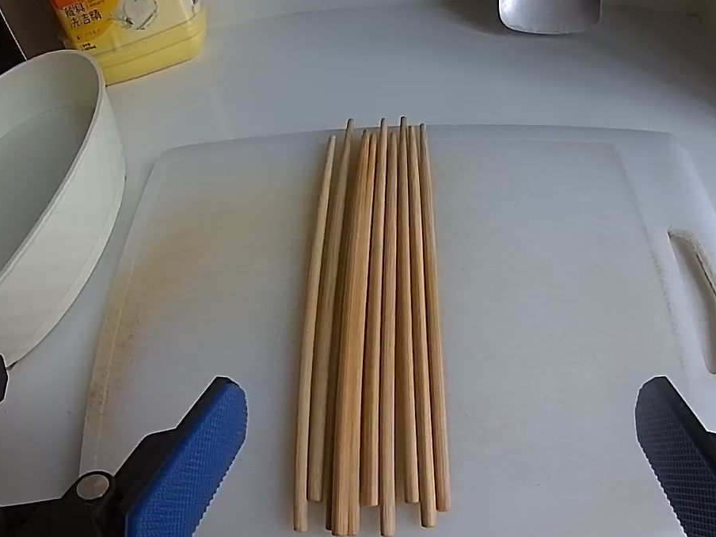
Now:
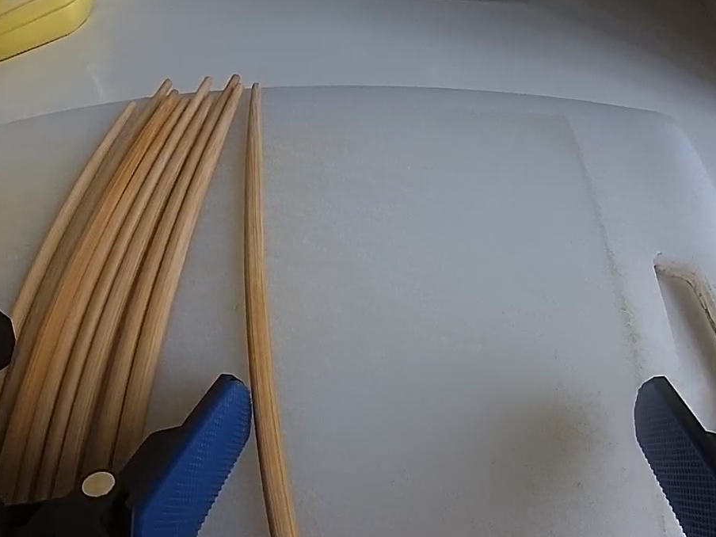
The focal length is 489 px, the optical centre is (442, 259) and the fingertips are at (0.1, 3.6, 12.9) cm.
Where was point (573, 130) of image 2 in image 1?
[616, 150]
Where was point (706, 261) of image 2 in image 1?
[701, 236]
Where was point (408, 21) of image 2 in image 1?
[483, 56]
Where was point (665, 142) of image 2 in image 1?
[673, 156]
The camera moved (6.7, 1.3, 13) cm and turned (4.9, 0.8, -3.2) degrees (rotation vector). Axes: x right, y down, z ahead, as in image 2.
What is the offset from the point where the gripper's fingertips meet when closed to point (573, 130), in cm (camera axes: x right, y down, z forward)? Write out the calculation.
In image 1: (616, 150)
Lens distortion: small
Without the rotation = (616, 150) rotated by (-4.9, -0.8, 3.2) degrees = (610, 203)
Shift in y = 203 - 130 = 73 px
Pixels from centre = 203 - 259 = -56 px
Depth = (focal length × move down - pixels from centre × move ahead) / shift = (489 × 1.3 - (-56) × 13) / 73 = (635.7 - (-728)) / 73 = 1363.7 / 73 = 18.7 cm
Right of the camera ≈ 5.2 cm
Down from the camera ≈ -5.2 cm
From the fingertips = (right, down, depth) - fingertips = (5.2, -5.2, 18.7) - (0.1, 3.6, 12.9) = (5.1, -8.8, 5.8) cm
Between the fingers? no
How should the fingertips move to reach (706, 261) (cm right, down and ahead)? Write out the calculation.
In image 1: (701, 236)
Lens distortion: too large to triangulate
Depth ≈ 15.8 cm
Right of the camera ≈ 9.5 cm
Down from the camera ≈ 0.1 cm
From the fingertips = (right, down, depth) - fingertips = (9.5, 0.1, 15.8) - (0.1, 3.6, 12.9) = (9.4, -3.5, 2.9) cm
Between the fingers? no
